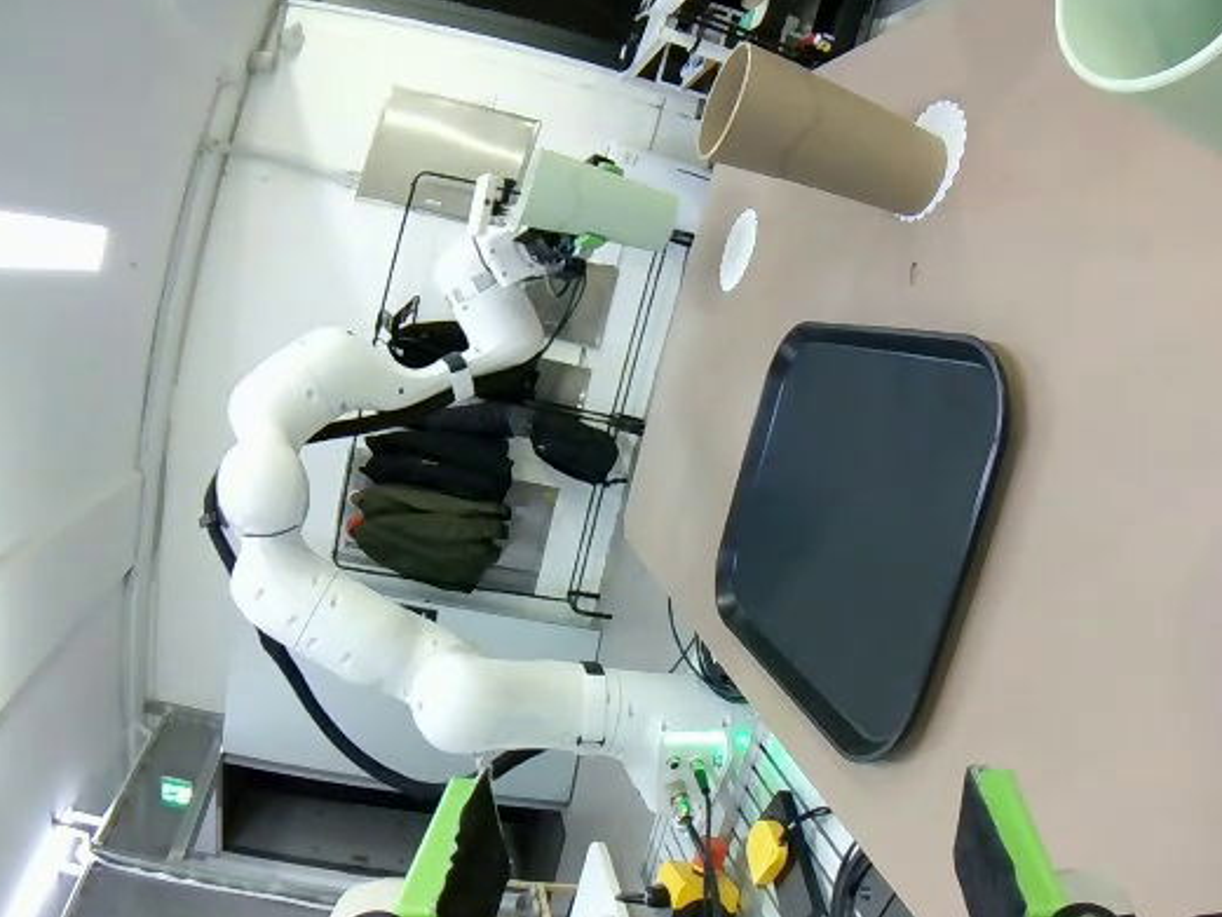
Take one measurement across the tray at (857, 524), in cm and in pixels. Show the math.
Real span ≈ 26.4 cm
Edge pixels: (805, 712), (911, 332)
Span in the image = √((911 − 805)² + (712 − 332)²) = 395 px
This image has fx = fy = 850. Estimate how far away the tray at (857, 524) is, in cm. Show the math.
Depth = focal length × real span / span in the image = 850 × 26.4 / 395 = 56.8 cm
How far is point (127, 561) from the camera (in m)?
3.52
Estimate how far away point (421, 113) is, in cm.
368.7
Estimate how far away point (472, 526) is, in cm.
400.5
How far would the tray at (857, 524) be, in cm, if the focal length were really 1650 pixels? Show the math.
Depth = focal length × real span / span in the image = 1650 × 26.4 / 395 = 110.3 cm
